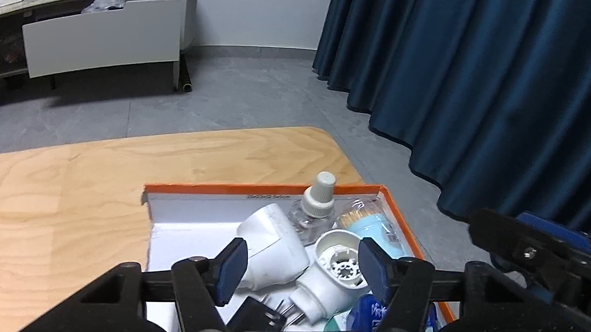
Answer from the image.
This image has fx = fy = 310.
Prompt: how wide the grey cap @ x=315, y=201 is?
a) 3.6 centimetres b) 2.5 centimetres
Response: b) 2.5 centimetres

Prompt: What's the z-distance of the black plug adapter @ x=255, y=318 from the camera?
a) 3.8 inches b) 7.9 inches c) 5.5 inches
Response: b) 7.9 inches

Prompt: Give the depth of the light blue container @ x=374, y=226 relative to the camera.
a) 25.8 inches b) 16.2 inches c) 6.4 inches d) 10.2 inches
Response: d) 10.2 inches

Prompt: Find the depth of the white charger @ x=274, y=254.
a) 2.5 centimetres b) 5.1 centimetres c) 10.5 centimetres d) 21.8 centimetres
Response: d) 21.8 centimetres

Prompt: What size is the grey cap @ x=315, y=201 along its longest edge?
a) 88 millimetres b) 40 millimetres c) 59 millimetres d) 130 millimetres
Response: b) 40 millimetres

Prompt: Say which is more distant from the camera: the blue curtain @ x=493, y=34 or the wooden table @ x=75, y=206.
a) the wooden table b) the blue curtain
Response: b) the blue curtain

